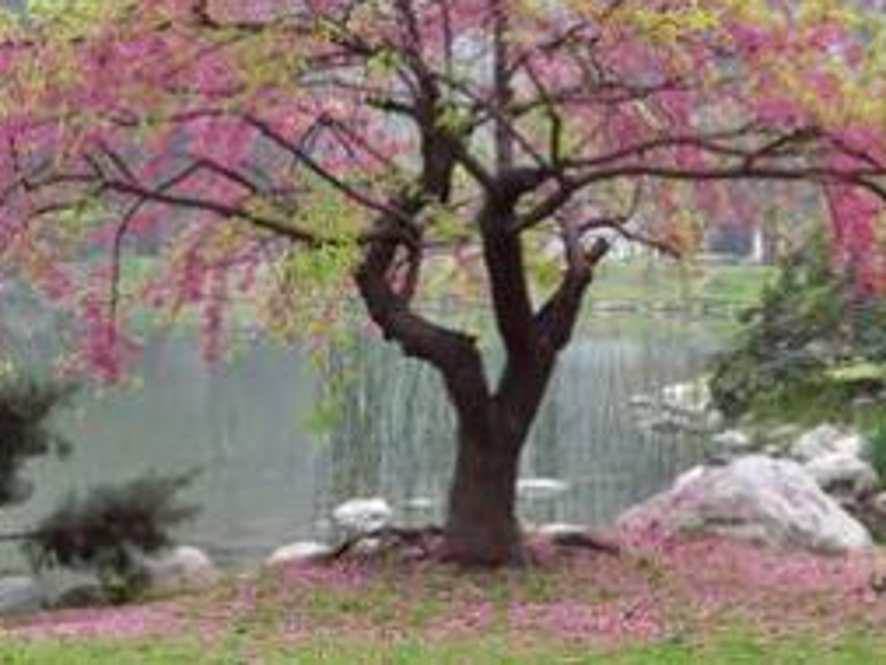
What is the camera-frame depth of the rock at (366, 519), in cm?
1224.6
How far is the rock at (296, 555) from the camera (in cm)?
906.2
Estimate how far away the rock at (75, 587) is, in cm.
951.6
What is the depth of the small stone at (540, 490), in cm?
1396.1
